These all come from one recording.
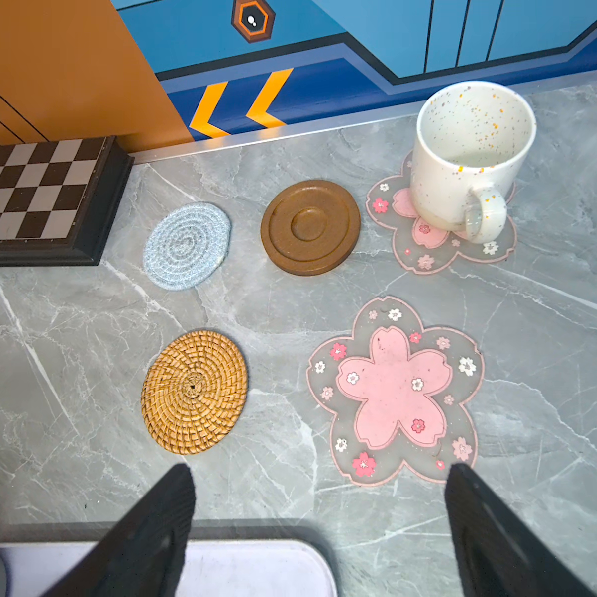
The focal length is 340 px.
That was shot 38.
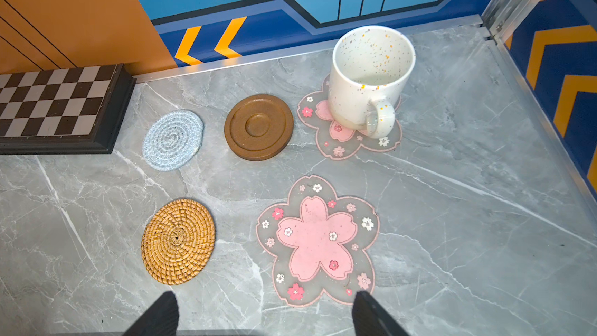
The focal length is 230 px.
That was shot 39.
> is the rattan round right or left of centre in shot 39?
left
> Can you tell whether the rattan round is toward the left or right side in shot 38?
left
